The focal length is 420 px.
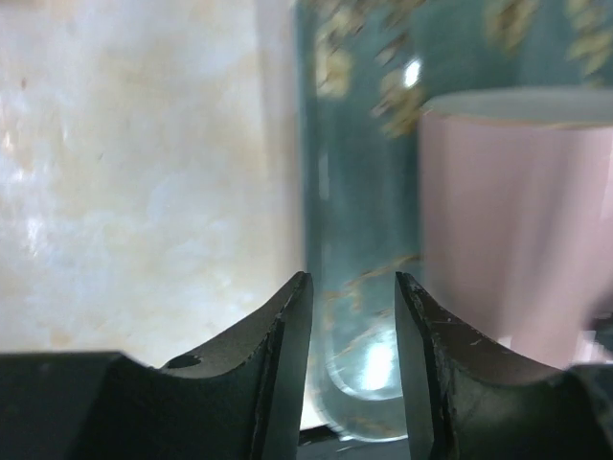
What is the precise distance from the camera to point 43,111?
14.0 centimetres

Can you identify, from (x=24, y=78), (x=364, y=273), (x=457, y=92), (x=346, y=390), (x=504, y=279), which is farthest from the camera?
(x=346, y=390)

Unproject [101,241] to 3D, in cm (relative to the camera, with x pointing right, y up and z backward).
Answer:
(-7.4, -0.4, -15.8)

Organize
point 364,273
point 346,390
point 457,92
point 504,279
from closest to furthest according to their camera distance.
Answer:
point 504,279, point 457,92, point 364,273, point 346,390

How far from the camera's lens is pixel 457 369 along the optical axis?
6.4 centimetres

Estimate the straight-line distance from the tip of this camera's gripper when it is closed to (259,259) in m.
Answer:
0.044

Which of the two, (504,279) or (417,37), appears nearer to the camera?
(504,279)

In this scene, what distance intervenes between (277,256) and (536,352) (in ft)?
0.334

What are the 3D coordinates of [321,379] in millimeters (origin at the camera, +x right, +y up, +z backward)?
(7, -69, -191)

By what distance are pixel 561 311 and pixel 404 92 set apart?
9.5 cm

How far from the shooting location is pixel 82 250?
15.8 cm

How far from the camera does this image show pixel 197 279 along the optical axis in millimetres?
170

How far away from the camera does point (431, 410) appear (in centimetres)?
7.8

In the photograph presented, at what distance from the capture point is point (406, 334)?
4.38 inches

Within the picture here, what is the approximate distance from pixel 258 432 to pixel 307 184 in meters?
0.106

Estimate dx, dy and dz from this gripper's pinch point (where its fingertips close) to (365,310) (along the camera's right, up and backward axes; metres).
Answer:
(0.010, -0.017, -0.038)

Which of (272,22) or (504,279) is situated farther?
(272,22)

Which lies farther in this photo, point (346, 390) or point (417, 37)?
point (346, 390)

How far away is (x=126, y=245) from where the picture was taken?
160 mm

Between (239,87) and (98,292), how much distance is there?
0.093 metres

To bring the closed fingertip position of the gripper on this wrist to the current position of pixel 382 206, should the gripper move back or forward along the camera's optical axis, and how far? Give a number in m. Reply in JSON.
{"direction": "forward", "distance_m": 0.021}

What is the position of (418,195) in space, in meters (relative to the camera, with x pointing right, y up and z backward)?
(0.047, 0.015, -0.170)

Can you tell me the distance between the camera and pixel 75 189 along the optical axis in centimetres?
15.0

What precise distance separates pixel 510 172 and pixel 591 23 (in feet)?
0.363

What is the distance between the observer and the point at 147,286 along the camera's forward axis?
167mm

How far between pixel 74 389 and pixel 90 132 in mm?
130

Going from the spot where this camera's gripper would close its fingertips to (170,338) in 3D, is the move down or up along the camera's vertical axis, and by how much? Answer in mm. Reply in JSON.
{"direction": "down", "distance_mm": 26}
